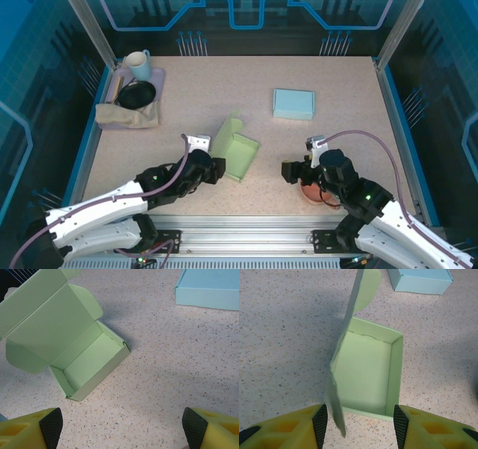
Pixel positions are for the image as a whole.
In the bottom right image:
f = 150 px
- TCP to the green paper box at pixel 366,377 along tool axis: 5.7 in
